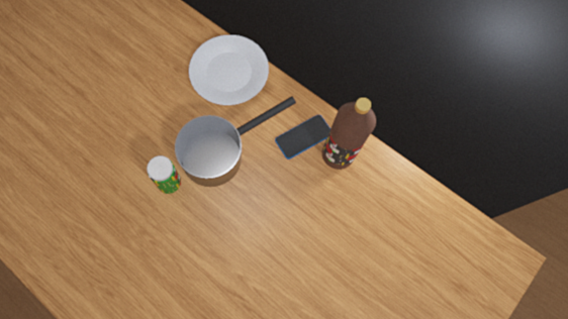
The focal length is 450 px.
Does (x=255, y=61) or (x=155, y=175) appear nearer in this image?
(x=155, y=175)

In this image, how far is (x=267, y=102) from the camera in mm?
1286

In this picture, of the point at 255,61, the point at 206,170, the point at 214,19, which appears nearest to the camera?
the point at 206,170

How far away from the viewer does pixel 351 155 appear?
1.134 metres

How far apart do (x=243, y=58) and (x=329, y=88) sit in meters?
0.608

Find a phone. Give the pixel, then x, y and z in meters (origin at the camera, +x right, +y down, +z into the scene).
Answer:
(302, 136), at (0.049, -0.063, 1.250)

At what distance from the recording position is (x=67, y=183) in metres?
1.175

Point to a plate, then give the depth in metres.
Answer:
(228,70), 1.308 metres

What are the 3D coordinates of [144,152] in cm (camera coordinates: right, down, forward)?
(-38.6, -1.8, 121.6)

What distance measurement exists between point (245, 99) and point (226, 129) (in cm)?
11.2

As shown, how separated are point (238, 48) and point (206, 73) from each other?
120 mm

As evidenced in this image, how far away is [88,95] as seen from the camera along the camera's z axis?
1.261 meters

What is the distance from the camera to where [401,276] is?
115.6 centimetres

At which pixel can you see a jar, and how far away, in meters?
(164, 175), 1.062 meters

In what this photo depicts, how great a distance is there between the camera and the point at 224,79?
1298 mm

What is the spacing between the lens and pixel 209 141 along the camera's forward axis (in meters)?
1.233

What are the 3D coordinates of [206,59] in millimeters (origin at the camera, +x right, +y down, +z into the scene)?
(-228, -297, 1311)

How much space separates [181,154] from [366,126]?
19.65 inches

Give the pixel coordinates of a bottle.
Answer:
(349, 133)

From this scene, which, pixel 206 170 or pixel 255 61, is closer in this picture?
pixel 206 170

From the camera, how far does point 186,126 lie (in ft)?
3.789
